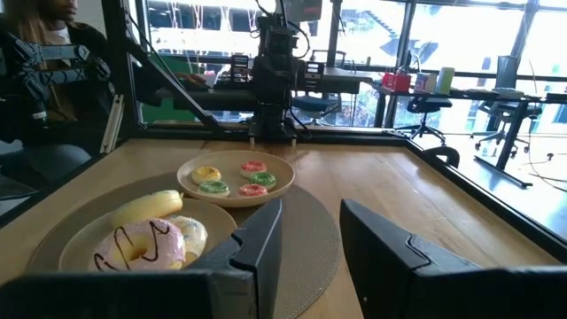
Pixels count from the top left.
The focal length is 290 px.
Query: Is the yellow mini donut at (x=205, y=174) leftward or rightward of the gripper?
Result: Left.
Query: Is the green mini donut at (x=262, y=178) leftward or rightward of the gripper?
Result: Left.
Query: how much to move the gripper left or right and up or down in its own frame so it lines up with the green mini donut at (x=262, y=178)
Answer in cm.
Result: Left by 5.5 cm, then down by 14.4 cm.
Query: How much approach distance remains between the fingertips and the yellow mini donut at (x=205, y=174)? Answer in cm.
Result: About 35.1 cm.
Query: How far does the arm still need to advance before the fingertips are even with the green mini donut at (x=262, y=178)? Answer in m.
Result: About 0.352 m.
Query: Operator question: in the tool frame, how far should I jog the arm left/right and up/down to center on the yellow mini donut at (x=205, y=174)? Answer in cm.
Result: Left by 15.0 cm, then down by 13.5 cm.
